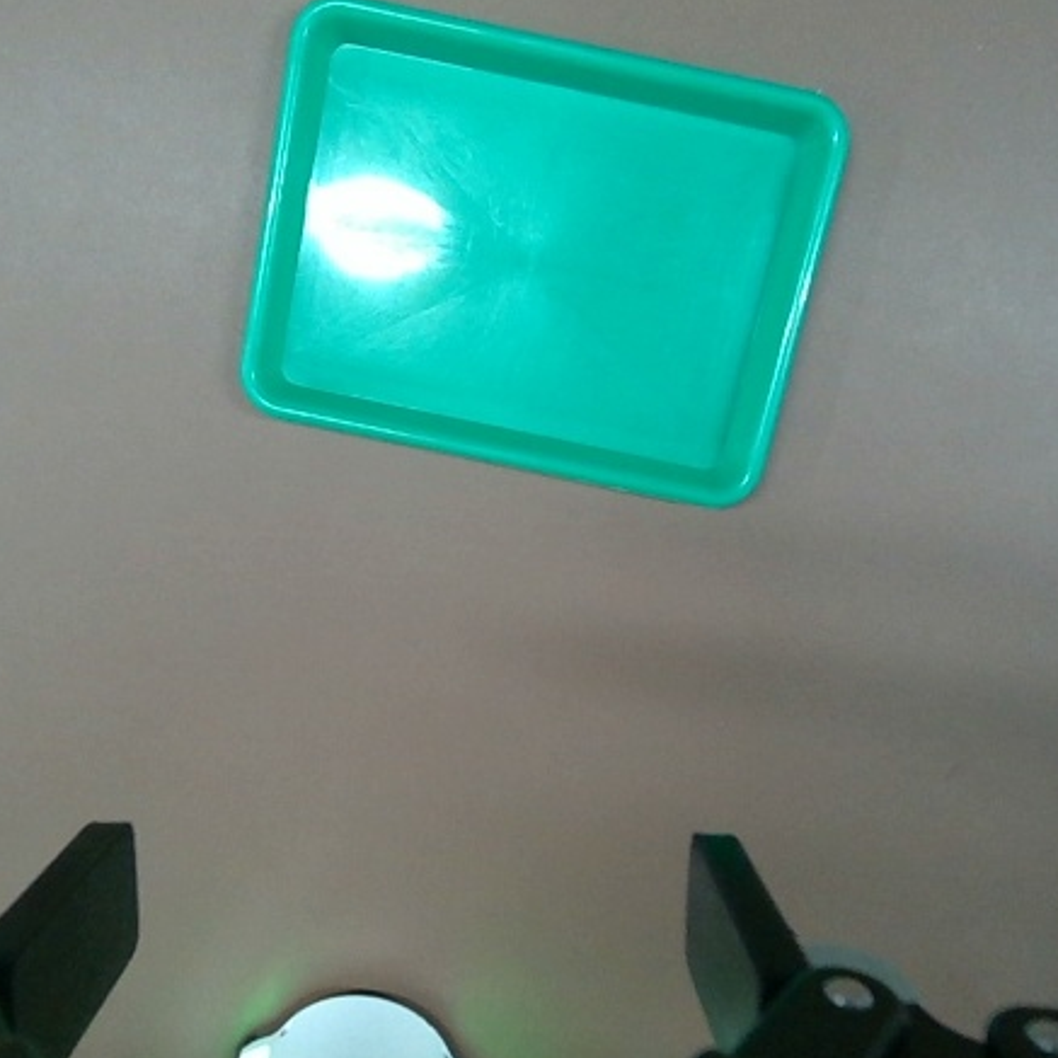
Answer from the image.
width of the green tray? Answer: 0.338m wide.
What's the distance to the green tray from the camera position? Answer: It's roughly 0.597m from the lens.
